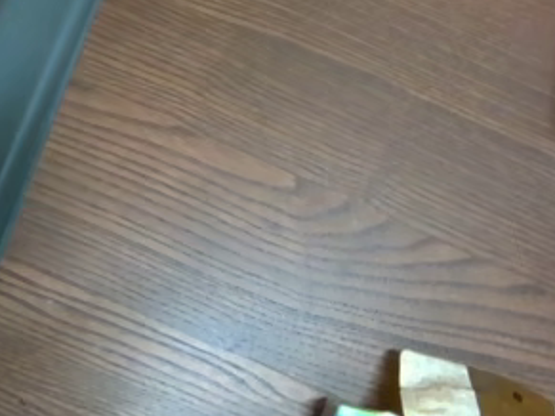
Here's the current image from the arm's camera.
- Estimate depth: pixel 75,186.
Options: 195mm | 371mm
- 371mm
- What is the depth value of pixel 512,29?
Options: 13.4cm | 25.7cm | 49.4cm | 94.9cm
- 49.4cm
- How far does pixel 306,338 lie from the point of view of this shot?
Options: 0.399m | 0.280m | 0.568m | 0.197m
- 0.399m
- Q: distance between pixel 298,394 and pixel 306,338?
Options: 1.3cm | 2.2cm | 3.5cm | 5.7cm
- 3.5cm
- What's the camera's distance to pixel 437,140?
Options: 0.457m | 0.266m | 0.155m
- 0.457m
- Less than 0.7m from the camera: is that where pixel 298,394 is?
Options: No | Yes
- Yes
